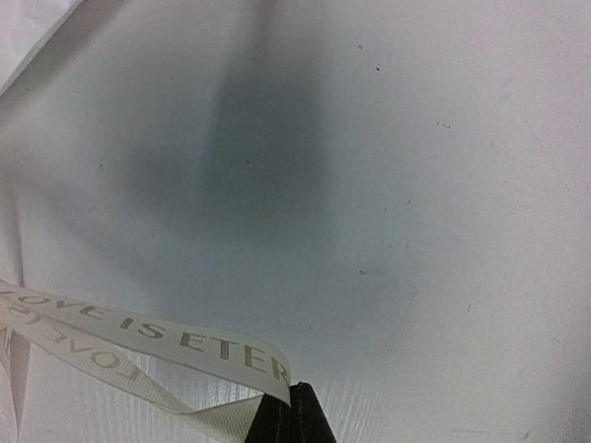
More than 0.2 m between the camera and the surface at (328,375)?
No
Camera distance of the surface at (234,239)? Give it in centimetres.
About 13.3 cm
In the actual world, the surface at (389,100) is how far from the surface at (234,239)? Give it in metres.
About 0.090 m
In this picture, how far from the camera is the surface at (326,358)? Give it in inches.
About 5.3 in
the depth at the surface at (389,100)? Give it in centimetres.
About 14.1 cm
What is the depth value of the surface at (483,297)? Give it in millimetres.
About 144 mm
